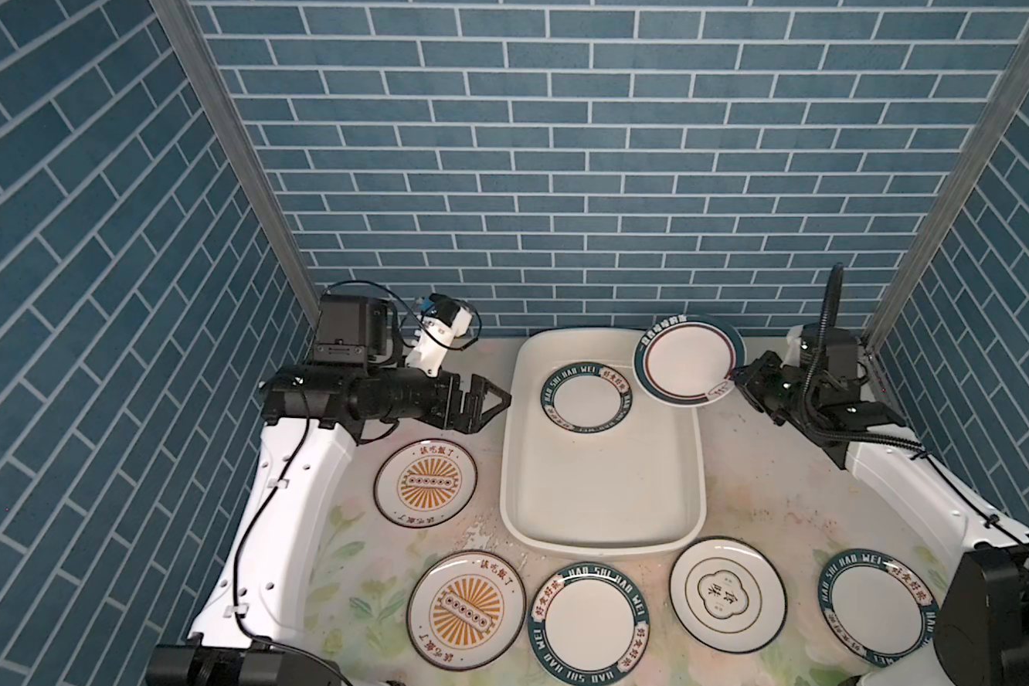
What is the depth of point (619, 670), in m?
0.803
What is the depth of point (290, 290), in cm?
112.4
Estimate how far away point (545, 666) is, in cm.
80.2
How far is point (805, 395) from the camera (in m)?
0.678
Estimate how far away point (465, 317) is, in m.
0.657
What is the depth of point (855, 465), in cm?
61.5
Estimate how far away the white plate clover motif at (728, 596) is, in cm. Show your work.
Opposite edges: (668, 596), (787, 596)
Physical span ~ 18.2 cm
Span in the image = 787 - 668 = 119 px
Focal length ~ 570 px
Depth = focal length * physical span / span in the image = 570 * 18.2 / 119 = 87.2 cm
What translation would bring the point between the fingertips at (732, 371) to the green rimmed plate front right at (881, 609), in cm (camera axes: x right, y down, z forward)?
22.4, 36.4, -1.3
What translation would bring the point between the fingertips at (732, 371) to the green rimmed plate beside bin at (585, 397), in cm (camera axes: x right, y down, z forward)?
-22.8, 4.2, 23.7
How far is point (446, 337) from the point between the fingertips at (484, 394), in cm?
10.9
